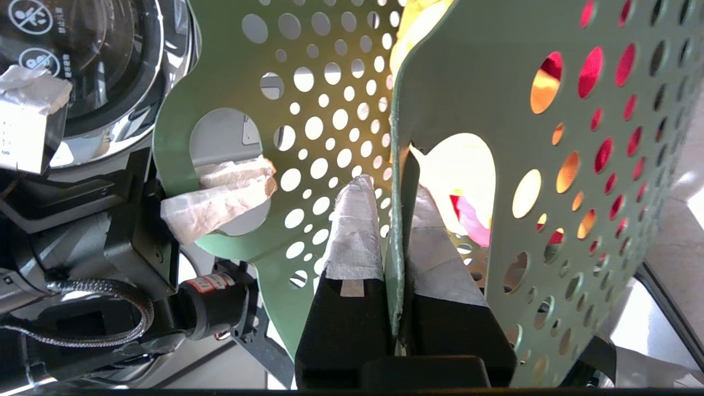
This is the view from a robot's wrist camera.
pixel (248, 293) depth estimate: 490 millimeters
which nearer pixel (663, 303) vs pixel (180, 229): pixel (180, 229)
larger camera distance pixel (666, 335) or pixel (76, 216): pixel (666, 335)
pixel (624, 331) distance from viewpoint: 418 millimeters
